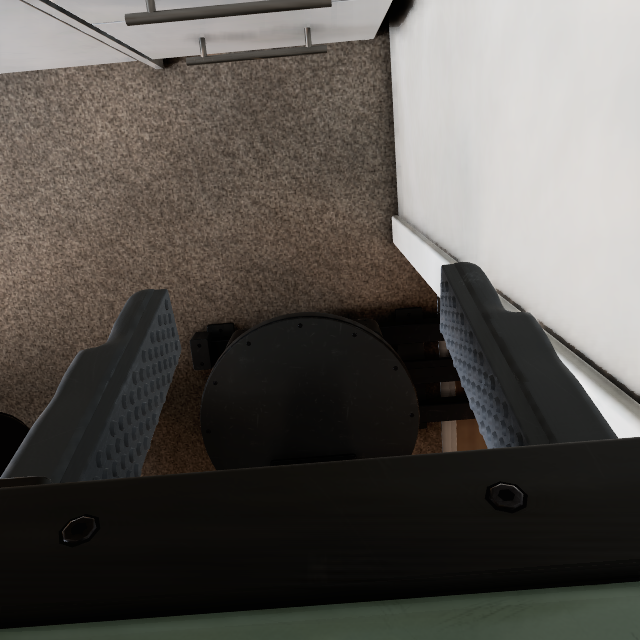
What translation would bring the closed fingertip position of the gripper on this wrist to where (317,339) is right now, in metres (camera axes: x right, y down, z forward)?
(-0.001, 0.039, 0.917)

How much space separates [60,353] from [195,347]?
1.065ft

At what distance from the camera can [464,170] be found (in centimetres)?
65.4

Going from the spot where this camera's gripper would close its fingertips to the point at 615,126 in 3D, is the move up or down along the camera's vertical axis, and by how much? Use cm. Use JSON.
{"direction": "up", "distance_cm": 10.0}

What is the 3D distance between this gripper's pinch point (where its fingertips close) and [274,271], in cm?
113.4

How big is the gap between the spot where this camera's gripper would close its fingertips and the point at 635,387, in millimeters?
235

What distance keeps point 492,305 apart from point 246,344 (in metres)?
0.964

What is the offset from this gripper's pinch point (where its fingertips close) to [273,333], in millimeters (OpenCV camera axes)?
(-81, 28, 914)

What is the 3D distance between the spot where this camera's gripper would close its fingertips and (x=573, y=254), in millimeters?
279

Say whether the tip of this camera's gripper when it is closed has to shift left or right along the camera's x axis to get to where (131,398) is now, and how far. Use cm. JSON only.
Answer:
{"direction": "left", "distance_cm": 3.6}

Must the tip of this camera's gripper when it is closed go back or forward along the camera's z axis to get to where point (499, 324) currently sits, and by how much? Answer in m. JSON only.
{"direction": "back", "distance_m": 0.037}

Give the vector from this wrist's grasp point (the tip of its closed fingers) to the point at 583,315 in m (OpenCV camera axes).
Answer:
(0.170, 0.000, 0.213)

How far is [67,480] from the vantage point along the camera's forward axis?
0.097 meters

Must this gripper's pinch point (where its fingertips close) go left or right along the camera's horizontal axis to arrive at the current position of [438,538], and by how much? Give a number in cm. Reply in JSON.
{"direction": "right", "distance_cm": 1.7}

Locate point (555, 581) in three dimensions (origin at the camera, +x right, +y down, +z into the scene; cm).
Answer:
(2.4, 2.7, 6.1)

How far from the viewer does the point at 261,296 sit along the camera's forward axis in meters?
1.305

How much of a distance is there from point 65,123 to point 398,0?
2.271 ft

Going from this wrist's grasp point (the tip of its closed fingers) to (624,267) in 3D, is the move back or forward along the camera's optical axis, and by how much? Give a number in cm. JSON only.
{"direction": "forward", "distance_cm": 15.6}

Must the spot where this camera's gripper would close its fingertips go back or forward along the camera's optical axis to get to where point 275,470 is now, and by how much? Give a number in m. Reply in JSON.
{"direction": "back", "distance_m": 0.087}

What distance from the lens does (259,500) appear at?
0.237ft
